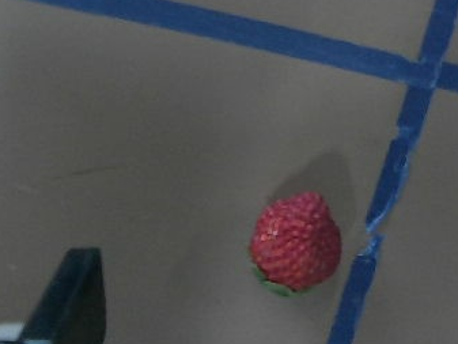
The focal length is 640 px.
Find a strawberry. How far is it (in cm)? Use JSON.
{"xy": [296, 234], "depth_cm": 21.1}
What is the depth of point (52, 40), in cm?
21.7
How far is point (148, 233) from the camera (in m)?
0.234
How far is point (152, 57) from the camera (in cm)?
22.1
